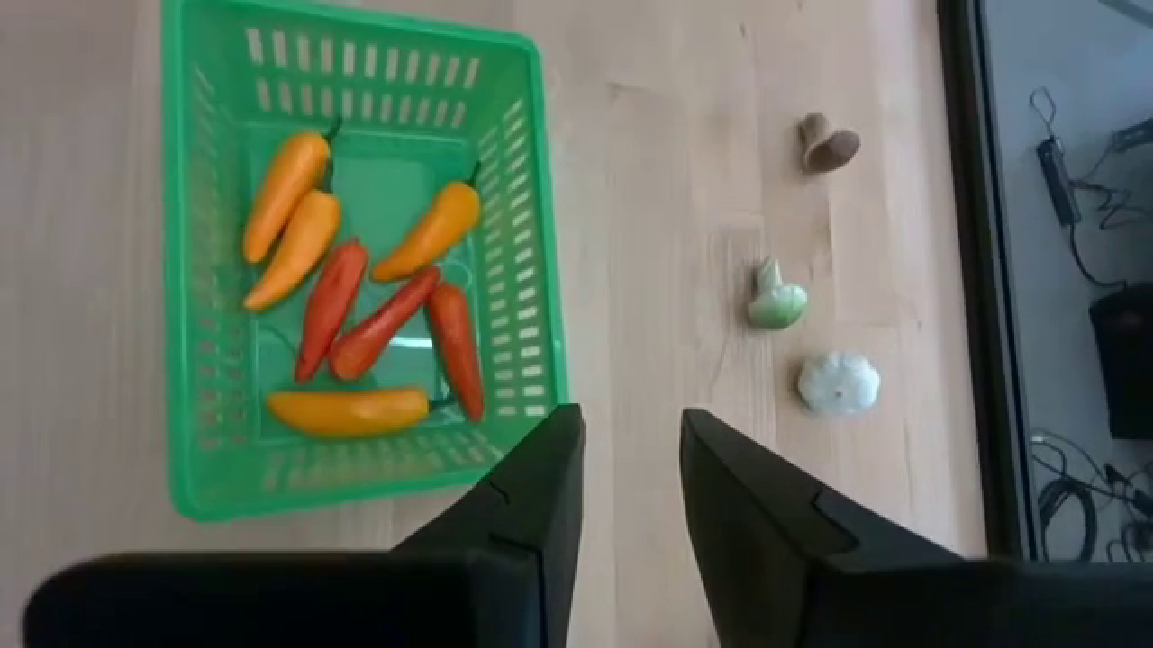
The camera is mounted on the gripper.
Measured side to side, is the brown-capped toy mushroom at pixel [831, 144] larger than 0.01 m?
yes
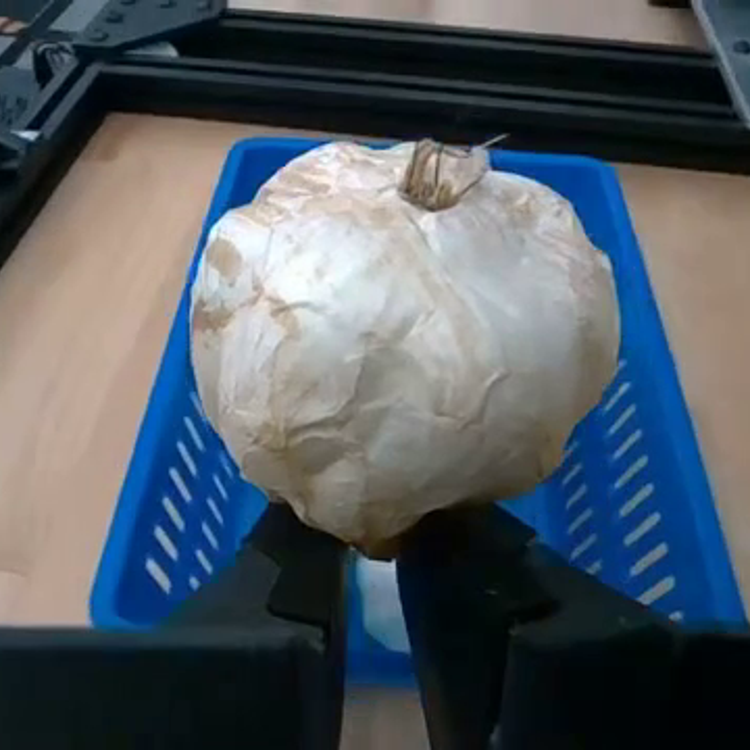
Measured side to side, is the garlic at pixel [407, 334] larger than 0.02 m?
yes
